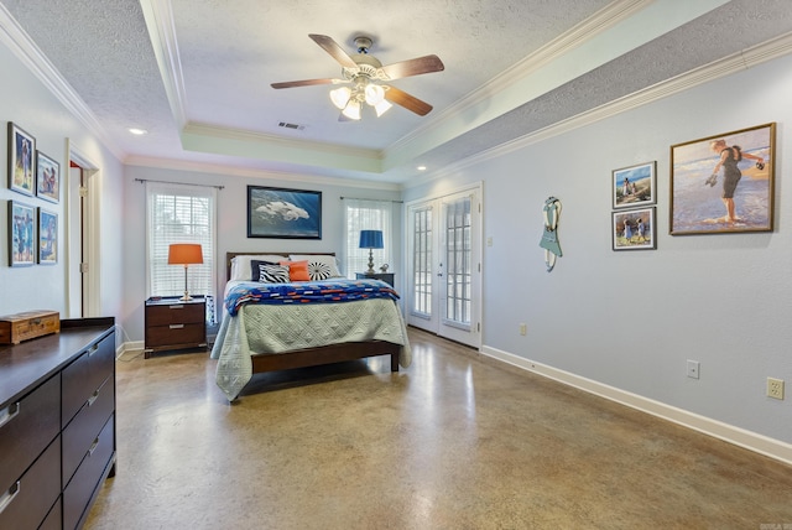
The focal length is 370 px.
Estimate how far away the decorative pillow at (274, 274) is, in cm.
462.1
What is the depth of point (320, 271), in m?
5.074
